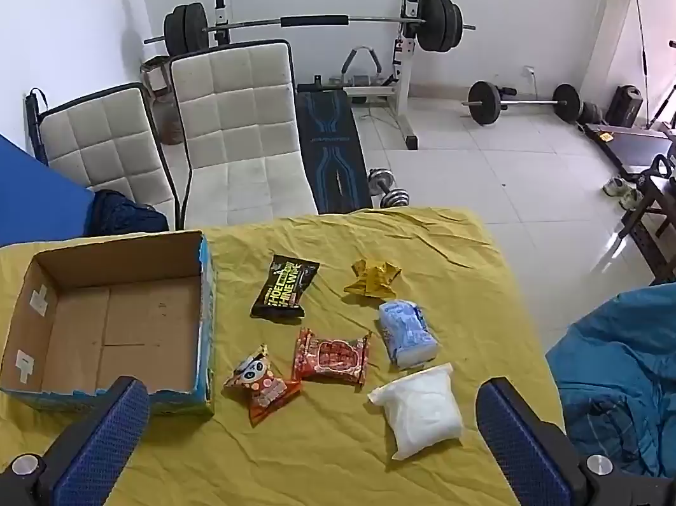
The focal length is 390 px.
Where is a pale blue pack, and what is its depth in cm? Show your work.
Location: (407, 333)
Edges: (396, 299), (419, 365)
Size in pixels = √((419 - 396)² + (365 - 299)²) = 70 px
Physical size ≈ 10.8 cm
Depth = focal length × physical size / size in pixels = 390 × 10.8 / 70 = 60.2 cm
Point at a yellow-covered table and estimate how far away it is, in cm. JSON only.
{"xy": [315, 484], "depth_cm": 46.1}
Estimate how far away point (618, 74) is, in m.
2.102
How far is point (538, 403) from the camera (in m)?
0.521
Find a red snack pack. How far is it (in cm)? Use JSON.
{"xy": [333, 356], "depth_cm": 57.0}
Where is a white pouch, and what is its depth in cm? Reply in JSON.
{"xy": [422, 411], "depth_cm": 49.7}
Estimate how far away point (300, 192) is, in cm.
121.0
